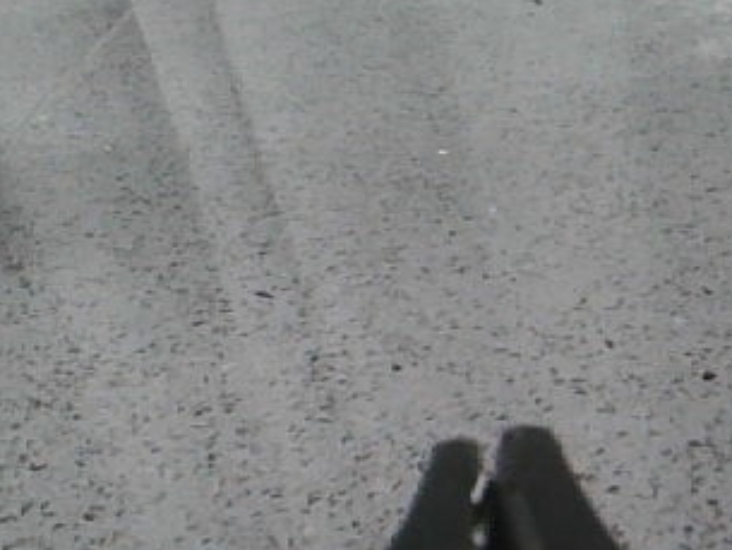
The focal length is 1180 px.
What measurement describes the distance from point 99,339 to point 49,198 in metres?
0.10

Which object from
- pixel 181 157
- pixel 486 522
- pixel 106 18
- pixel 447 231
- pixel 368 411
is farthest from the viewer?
pixel 106 18

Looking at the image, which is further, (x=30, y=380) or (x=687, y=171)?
(x=687, y=171)

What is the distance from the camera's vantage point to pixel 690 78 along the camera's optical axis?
42.6 centimetres

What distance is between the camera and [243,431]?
0.914ft

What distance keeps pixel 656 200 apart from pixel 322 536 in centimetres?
15.7

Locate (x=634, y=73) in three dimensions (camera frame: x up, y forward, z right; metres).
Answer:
(0.077, 0.439, 0.102)

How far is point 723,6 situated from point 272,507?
33.6 cm

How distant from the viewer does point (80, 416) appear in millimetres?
294

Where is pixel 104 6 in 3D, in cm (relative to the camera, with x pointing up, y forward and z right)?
(13.9, 62.1, -13.4)

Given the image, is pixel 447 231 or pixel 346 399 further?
pixel 447 231

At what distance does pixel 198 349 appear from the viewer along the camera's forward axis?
31.2 cm

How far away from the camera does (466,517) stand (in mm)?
95

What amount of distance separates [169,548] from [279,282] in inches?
4.15

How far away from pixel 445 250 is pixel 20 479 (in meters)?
0.13

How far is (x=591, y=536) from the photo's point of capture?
92 millimetres

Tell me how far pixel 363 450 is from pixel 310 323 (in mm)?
59

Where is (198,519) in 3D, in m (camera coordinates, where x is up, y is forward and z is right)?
(-0.050, 0.254, -0.034)

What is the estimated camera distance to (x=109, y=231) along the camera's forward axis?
0.38m

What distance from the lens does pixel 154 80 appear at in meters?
0.51

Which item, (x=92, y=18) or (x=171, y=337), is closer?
(x=171, y=337)

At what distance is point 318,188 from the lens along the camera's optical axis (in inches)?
15.33

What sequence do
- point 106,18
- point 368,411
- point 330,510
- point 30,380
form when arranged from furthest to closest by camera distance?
point 106,18 → point 30,380 → point 368,411 → point 330,510
